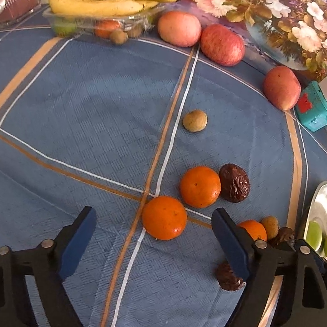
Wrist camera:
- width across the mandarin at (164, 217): 1.4 inches.
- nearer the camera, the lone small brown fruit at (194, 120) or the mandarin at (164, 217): The mandarin.
